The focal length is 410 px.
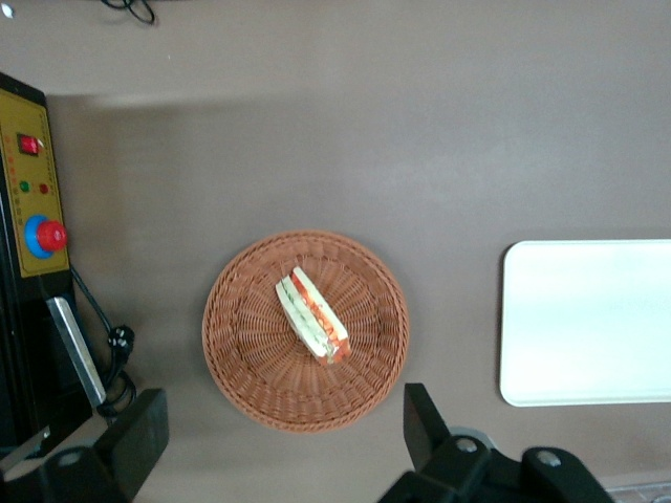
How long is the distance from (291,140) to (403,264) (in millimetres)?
251

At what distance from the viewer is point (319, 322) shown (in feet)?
1.735

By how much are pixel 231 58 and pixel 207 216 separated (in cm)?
23.3

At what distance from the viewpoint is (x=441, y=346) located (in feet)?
2.106

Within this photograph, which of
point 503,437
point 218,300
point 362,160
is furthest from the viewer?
point 503,437

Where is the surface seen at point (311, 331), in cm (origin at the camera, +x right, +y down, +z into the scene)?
(-3.4, 9.7, 52.7)

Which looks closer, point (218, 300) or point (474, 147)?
point (218, 300)

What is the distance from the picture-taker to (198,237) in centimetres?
60.9

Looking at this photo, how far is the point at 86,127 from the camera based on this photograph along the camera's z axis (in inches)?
23.10

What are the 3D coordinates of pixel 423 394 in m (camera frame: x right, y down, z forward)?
(0.029, 0.047, 0.138)

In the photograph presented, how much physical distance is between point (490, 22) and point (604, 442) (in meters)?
0.692

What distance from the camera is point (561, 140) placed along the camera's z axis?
620mm

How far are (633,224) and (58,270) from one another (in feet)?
2.828

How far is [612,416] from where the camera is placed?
66.3cm

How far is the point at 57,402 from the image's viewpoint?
0.536m

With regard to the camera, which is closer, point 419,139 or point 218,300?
point 218,300

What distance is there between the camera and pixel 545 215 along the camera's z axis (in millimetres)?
630

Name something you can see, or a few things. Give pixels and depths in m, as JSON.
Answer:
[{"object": "tray", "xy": [587, 320], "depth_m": 0.646}, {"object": "sandwich", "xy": [311, 315], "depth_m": 0.536}, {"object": "basket", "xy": [242, 357], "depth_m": 0.613}]
